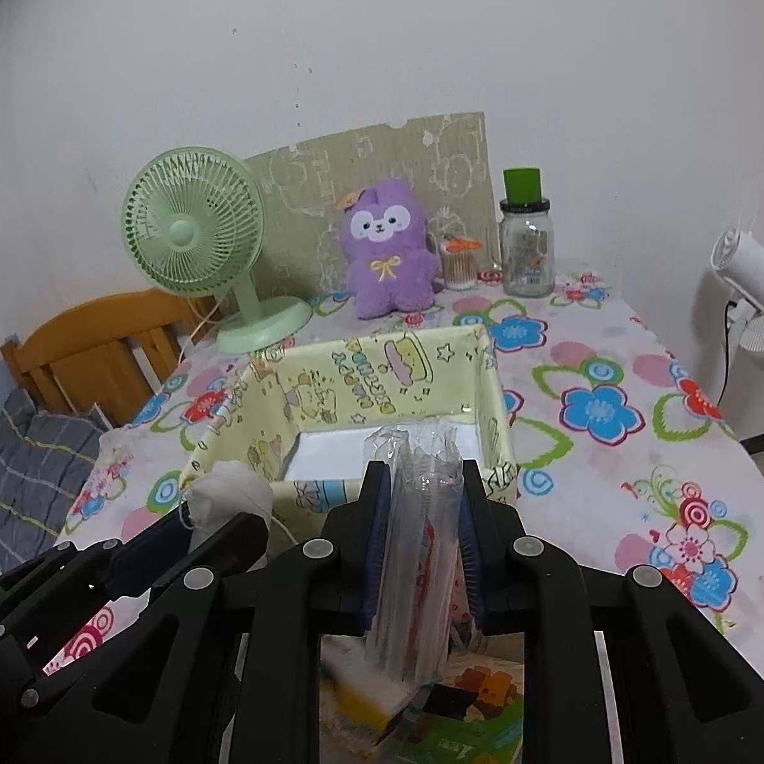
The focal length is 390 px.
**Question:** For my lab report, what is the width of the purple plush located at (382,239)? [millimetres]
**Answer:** 123mm

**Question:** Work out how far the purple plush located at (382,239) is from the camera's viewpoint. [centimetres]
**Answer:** 54.7cm

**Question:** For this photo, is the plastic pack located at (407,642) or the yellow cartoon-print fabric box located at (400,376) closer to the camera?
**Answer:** the plastic pack

